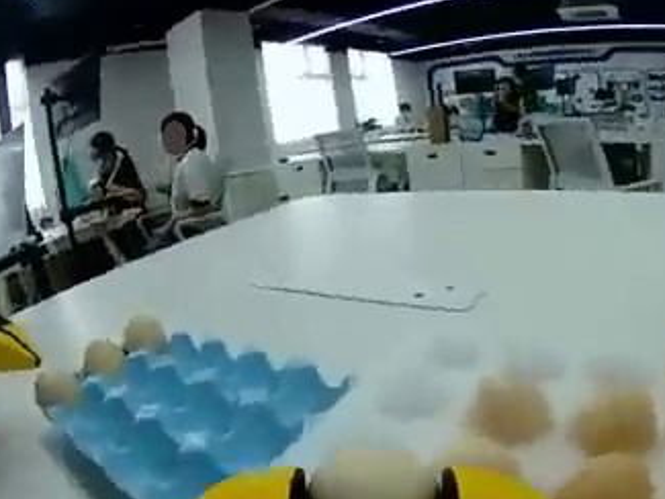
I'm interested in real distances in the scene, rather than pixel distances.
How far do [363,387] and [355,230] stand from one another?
0.537 metres

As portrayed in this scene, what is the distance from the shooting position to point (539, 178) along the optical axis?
245.3cm

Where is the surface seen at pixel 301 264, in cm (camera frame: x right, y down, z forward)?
(-4.4, 2.2, 61.2)

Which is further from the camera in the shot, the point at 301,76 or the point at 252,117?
the point at 301,76

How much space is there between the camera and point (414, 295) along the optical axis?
0.433 metres

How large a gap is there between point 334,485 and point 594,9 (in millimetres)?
6327

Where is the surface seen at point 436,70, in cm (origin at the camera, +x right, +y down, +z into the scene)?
(147.5, -264.5, 581.8)

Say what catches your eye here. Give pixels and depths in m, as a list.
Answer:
- white tray (430,358): 0.258 m

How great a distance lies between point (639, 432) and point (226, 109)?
4.557 m

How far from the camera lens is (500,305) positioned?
372 millimetres

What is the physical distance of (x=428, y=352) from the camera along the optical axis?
0.264 m

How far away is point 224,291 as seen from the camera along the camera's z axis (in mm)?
561

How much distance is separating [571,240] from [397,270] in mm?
240

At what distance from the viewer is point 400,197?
39.63 inches

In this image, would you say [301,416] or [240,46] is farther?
[240,46]

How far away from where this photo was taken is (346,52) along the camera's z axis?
588.5cm

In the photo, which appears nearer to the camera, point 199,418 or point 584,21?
point 199,418

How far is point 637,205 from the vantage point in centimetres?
61.4
